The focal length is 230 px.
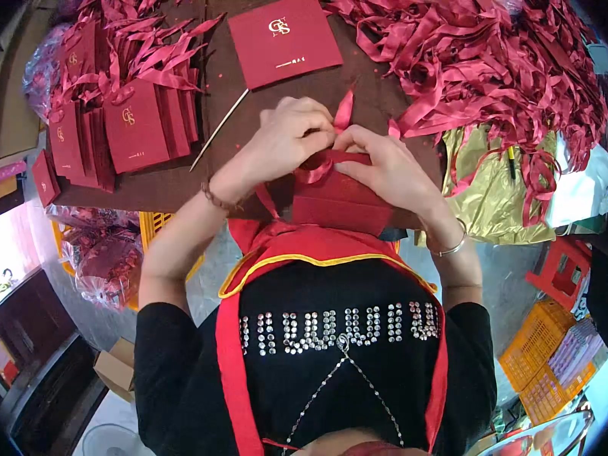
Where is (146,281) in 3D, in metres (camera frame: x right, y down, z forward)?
(-0.204, 0.068, 0.247)

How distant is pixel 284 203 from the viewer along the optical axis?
35.1cm

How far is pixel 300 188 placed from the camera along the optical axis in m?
0.305

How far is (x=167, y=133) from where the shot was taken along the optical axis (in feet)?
0.921

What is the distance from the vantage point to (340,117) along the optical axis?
28.5 cm

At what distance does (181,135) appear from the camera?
0.981ft

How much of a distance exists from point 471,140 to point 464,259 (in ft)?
0.676

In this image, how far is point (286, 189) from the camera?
0.345 m

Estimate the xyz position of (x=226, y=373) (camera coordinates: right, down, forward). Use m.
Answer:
(-0.057, 0.108, 0.142)

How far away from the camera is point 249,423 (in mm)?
116

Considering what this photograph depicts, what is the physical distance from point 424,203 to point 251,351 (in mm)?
209

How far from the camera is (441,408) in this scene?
12.3cm

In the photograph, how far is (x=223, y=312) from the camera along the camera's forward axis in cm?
18.2

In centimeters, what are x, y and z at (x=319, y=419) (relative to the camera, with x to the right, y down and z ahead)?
(1.2, 13.8, 12.7)
